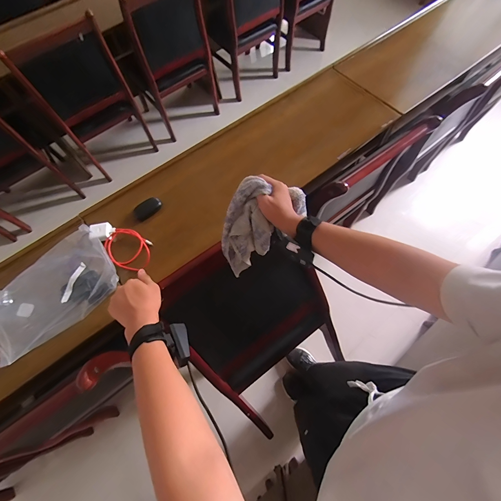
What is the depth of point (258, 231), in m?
0.519
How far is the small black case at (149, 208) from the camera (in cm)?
86.5
